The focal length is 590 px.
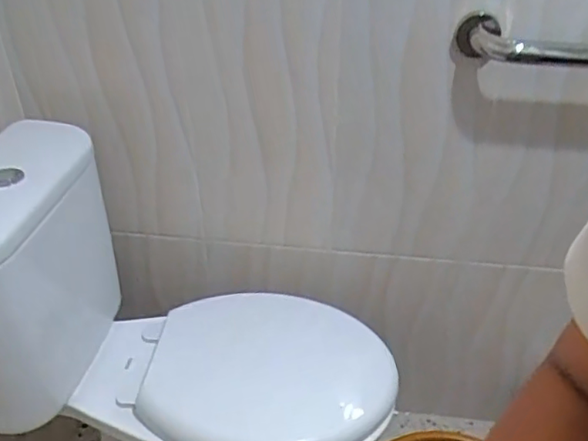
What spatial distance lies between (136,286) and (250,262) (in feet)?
0.78

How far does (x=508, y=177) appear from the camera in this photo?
1.01m

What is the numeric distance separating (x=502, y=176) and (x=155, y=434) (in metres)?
0.72

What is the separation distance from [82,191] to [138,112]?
596mm

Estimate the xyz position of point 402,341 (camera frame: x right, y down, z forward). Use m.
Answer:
(0.251, 0.280, 1.343)

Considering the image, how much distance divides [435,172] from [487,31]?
10.72 inches

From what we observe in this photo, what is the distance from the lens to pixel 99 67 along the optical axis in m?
1.34

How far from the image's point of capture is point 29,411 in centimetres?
98.6

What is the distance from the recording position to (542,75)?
0.87 metres

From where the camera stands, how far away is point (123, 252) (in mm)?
1207

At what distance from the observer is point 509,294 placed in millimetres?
1262

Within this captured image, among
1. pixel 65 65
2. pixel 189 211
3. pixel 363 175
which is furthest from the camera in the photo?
pixel 189 211

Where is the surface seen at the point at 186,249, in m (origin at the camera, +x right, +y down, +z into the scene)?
(-0.222, 0.061, 1.237)

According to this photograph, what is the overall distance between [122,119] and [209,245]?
21.42 inches

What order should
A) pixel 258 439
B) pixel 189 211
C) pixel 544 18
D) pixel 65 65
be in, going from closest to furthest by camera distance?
pixel 544 18 → pixel 258 439 → pixel 65 65 → pixel 189 211

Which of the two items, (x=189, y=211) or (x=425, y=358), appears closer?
(x=425, y=358)

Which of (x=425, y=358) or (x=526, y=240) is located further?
(x=425, y=358)

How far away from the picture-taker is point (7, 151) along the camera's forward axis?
905mm

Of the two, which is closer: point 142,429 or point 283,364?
point 142,429

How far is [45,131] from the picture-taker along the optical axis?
1.00 metres

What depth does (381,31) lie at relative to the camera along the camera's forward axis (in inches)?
34.79

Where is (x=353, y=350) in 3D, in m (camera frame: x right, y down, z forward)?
(0.110, 0.240, 1.080)

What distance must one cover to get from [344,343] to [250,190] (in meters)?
0.54
